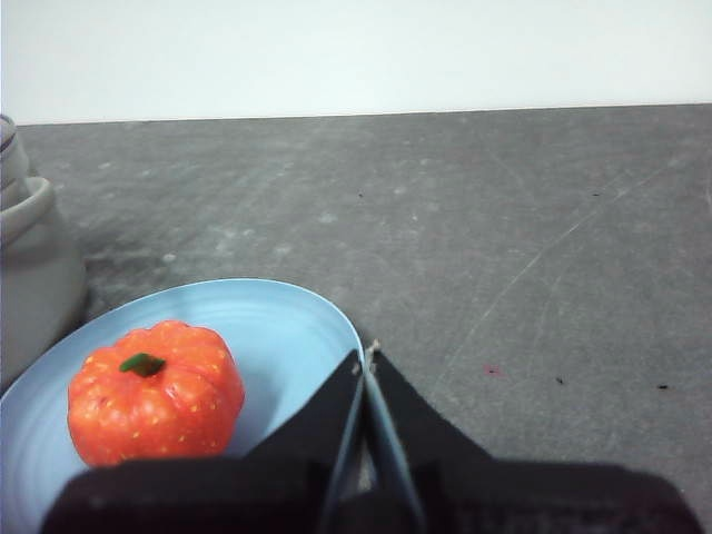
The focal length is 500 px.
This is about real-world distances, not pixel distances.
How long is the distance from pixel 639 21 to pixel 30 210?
0.684m

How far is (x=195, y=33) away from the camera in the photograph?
2.473 feet

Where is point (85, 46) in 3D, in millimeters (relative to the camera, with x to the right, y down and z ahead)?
(-445, -349, 800)

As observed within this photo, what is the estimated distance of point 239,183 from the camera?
575 mm

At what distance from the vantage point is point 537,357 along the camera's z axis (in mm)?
298

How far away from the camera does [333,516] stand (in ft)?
0.260

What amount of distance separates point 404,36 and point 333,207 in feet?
1.101

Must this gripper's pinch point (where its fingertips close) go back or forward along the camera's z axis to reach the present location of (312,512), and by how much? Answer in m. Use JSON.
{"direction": "back", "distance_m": 0.073}

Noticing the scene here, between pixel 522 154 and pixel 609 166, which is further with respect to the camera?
pixel 522 154

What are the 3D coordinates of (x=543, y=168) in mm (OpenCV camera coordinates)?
(187, -101, 526)

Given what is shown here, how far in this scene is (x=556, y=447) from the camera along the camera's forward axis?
0.247m

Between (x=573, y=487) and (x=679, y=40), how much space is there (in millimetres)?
741

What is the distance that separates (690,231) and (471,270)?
0.177 meters

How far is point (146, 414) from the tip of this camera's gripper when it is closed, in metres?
0.134

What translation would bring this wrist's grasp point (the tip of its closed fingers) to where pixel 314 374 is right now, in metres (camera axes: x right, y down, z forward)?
(-0.030, 0.039, 0.165)

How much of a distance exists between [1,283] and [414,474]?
282 millimetres

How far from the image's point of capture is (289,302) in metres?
0.342

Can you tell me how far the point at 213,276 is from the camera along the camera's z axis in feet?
1.349

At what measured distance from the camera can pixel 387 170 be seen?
56.6 centimetres

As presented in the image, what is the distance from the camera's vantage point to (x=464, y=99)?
724mm

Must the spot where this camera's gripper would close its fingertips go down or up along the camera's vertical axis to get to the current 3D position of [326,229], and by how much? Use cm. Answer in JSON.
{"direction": "up", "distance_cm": 5.9}

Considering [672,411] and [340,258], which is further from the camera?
[340,258]

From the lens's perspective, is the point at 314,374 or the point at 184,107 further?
the point at 184,107

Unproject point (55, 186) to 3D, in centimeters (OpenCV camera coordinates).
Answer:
(-38.1, -9.7, 61.9)

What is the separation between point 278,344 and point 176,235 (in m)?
0.212

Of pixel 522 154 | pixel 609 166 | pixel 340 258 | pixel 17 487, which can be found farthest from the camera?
pixel 522 154

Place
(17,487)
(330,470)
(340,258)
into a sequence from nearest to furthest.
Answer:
(330,470)
(17,487)
(340,258)
